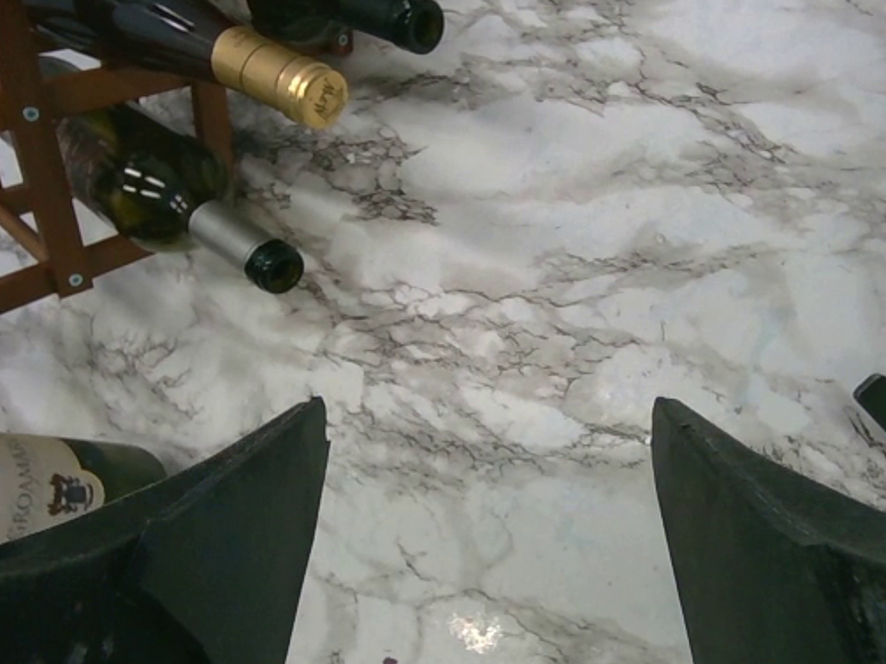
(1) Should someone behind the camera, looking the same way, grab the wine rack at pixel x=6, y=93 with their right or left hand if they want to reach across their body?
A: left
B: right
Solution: B
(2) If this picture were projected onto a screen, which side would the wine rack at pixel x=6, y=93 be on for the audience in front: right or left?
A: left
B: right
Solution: A
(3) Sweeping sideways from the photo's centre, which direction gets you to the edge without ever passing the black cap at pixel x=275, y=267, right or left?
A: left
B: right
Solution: B
